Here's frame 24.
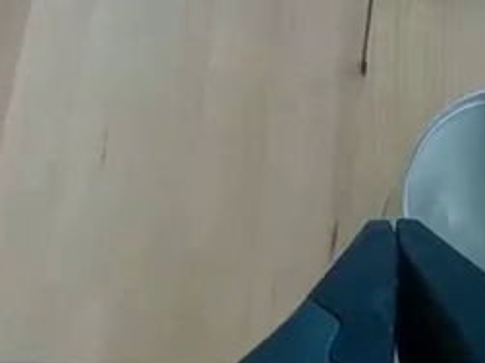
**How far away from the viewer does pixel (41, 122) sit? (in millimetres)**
466mm

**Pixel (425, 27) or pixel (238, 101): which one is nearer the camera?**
pixel (425, 27)

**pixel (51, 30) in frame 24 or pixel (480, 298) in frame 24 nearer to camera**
pixel (480, 298) in frame 24

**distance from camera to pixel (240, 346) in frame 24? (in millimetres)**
413mm

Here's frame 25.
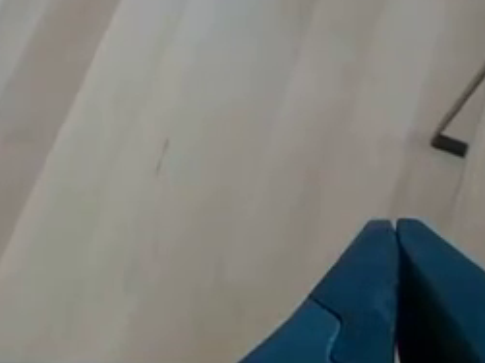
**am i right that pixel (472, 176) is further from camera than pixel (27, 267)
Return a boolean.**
false

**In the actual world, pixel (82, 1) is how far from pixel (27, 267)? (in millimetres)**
197mm

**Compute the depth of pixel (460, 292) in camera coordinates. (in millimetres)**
74mm

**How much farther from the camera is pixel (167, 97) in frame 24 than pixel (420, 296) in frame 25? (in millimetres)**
378mm

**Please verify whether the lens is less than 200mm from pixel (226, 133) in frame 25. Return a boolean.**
false

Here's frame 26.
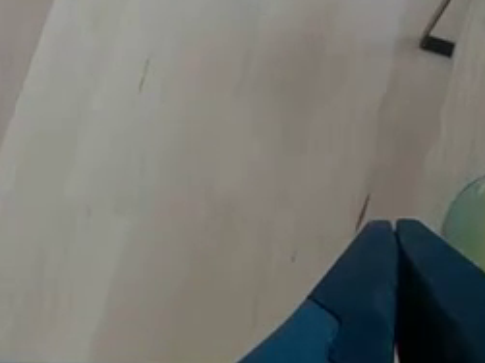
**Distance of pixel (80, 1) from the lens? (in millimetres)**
440mm

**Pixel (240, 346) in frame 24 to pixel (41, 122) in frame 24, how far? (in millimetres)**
211mm

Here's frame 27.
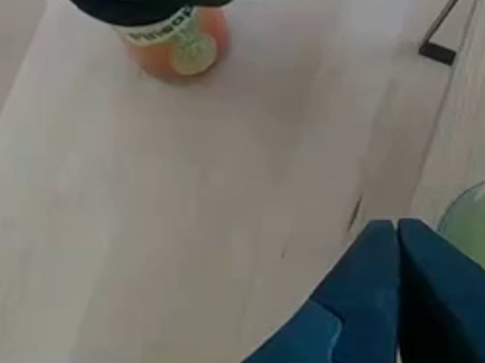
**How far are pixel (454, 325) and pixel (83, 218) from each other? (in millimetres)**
370mm

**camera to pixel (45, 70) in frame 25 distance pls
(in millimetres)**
468mm

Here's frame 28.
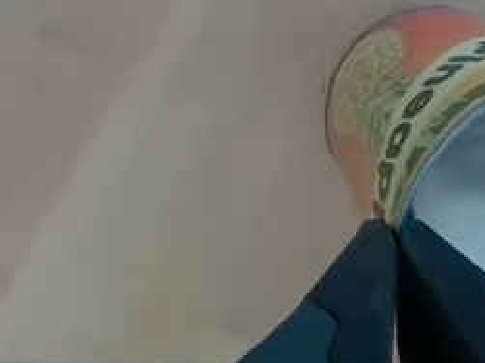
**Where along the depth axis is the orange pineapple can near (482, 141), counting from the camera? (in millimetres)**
121mm

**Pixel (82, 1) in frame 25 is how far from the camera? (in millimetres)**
480mm

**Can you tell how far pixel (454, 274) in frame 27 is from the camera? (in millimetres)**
79mm

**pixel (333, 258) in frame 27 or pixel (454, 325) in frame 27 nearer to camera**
pixel (454, 325) in frame 27

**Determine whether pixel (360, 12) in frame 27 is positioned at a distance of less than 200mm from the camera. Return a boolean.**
false

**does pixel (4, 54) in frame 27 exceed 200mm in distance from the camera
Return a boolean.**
true

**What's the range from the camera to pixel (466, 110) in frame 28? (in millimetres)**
106mm

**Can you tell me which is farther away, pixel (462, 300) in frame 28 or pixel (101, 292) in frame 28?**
pixel (101, 292) in frame 28

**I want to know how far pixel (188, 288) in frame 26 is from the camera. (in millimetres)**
410mm

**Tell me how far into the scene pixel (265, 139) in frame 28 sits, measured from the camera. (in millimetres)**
233mm

